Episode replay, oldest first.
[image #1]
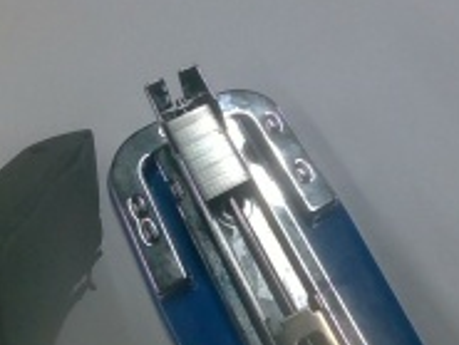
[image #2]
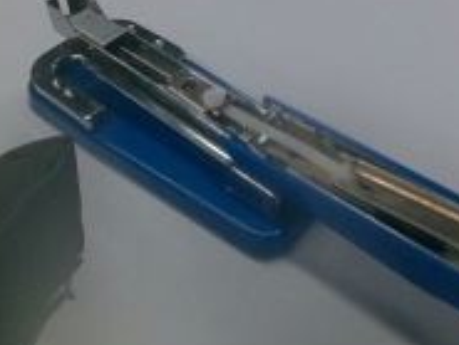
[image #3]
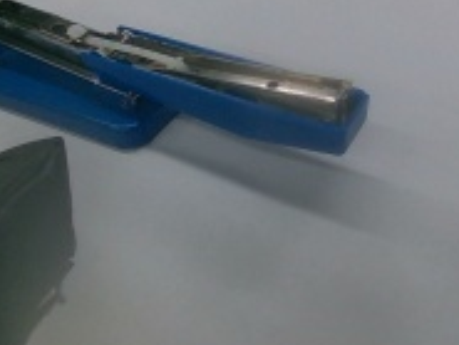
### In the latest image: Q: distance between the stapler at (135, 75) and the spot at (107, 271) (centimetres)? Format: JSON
{"answer_cm": 7.5}

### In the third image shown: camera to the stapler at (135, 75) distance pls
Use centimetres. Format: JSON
{"answer_cm": 20.8}

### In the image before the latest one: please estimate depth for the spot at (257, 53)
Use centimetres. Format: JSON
{"answer_cm": 24.6}

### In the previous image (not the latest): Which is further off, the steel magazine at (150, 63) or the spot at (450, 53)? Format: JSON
{"answer": "spot at (450, 53)"}

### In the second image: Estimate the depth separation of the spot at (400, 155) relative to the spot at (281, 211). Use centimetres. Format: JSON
{"answer_cm": 2.8}

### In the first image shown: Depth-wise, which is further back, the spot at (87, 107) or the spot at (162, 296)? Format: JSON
{"answer": "spot at (87, 107)"}

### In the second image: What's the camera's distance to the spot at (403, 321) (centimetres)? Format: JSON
{"answer_cm": 16.4}

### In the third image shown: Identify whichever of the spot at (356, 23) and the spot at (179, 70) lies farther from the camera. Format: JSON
{"answer": "spot at (356, 23)"}

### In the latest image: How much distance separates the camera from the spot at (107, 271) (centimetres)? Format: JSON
{"answer_cm": 18.0}

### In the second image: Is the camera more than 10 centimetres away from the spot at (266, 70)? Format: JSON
{"answer": true}

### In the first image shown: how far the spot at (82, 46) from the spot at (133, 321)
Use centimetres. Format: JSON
{"answer_cm": 9.8}

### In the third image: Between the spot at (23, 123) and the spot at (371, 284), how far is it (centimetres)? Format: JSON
{"answer_cm": 16.0}

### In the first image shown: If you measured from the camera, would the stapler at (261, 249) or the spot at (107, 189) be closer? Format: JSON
{"answer": "stapler at (261, 249)"}

